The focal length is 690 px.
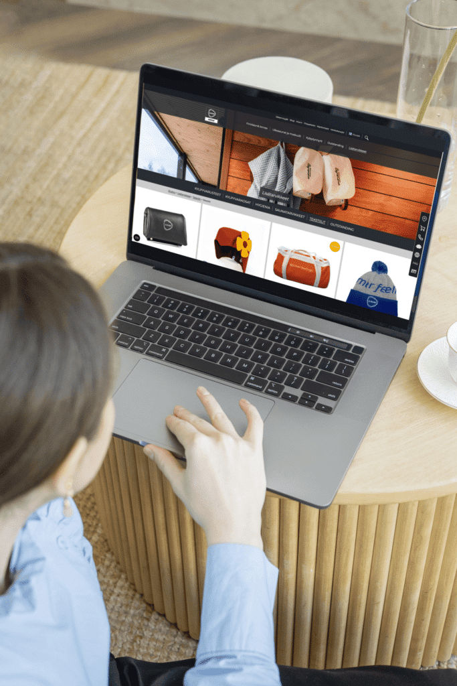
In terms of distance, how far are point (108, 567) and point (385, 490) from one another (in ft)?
2.71

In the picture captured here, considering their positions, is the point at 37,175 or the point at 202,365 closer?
the point at 202,365

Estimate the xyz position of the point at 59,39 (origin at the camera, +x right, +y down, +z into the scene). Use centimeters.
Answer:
(-80, -143, 322)

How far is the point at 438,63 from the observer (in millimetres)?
1158

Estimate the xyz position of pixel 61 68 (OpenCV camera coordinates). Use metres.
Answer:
(-0.73, -1.19, 2.99)

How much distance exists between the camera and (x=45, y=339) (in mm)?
561

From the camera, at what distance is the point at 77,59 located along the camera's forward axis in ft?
10.2

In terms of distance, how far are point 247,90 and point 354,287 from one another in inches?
12.8

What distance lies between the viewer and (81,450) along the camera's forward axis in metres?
0.64

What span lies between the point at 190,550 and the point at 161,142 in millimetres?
662

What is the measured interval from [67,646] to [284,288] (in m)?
0.59

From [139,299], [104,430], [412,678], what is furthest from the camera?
[139,299]

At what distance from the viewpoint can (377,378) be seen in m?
0.98

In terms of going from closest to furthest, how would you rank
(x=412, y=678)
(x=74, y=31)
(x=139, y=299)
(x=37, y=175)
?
(x=412, y=678)
(x=139, y=299)
(x=37, y=175)
(x=74, y=31)

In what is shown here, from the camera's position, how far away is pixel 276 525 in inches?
39.6

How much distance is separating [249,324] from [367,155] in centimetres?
30

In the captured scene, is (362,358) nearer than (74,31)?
Yes

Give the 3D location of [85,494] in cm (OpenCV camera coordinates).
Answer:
(-34, 36, 164)

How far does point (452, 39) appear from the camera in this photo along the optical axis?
1.08 meters

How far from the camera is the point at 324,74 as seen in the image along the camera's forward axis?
1.31 m

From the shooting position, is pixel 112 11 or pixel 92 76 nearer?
pixel 92 76

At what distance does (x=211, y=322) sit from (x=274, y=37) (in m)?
2.75

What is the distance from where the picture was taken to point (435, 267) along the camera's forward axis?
3.87 ft
